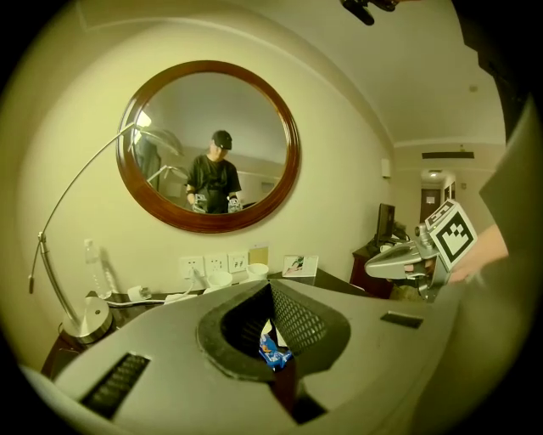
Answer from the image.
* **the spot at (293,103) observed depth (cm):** 61.4
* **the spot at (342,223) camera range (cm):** 93.3
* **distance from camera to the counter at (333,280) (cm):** 54.6
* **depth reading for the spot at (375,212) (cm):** 142.0
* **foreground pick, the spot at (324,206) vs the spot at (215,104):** spot at (215,104)
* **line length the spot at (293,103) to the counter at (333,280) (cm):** 100.8
